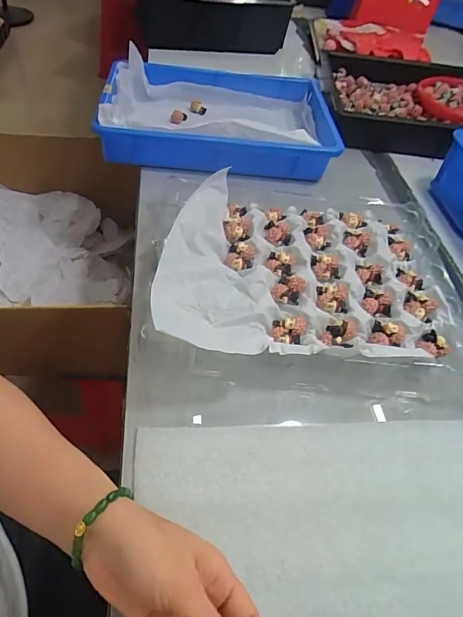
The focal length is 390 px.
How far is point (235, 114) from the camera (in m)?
0.613
